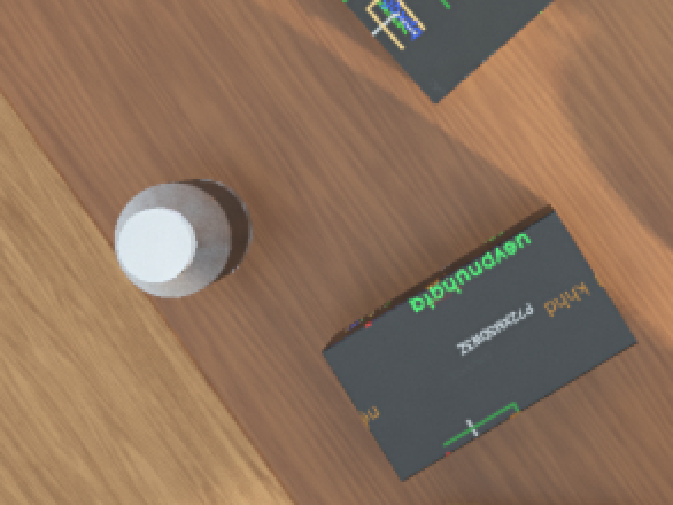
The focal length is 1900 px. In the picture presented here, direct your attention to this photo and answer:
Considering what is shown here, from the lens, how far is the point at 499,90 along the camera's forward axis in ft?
2.882

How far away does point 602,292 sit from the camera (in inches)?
31.70

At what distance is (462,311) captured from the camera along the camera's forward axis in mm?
810

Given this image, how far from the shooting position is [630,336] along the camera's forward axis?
2.642 ft

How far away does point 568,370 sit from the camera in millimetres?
808

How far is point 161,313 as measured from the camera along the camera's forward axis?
2.946 ft

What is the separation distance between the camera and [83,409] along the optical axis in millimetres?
1833

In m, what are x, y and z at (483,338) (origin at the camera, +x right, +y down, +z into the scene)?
(0.062, 0.036, 0.810)

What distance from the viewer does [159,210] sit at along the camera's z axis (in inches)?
30.22
